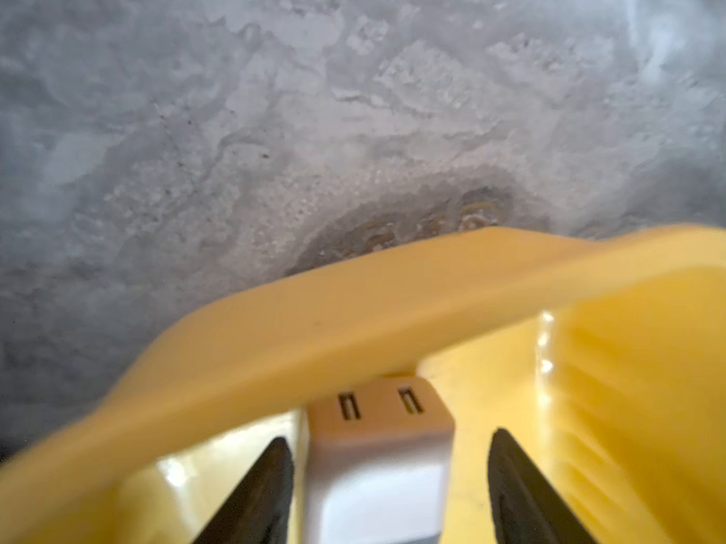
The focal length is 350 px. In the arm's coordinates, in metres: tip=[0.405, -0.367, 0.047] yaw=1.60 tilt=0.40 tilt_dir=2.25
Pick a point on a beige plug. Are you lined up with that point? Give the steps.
Beige plug: pixel (397, 512)
Spot straight below the gripper: (391, 444)
Gap right in the image ≈ -0.003 m
Gap up in the image ≈ -0.006 m
Image right, in the arm's axes = (cos(yaw), sin(yaw)) = (cos(1.60), sin(1.60)) = (-0.029, 1.000)
Image up, in the arm's axes = (-sin(yaw), cos(yaw)) = (-1.000, -0.029)
Move = gap right × image right + gap up × image up = -0.003 × (-0.029, 1.000) + (-0.006) × (-1.000, -0.029) = (0.006, -0.003) m
Target = tip + move = (0.405, -0.367) + (0.006, -0.003) = (0.411, -0.370) m
Length of the move = √(0.006² + (-0.003)²) = 0.007 m
Lined up (within 0.02 m)? 0.007 < 0.02, so yes
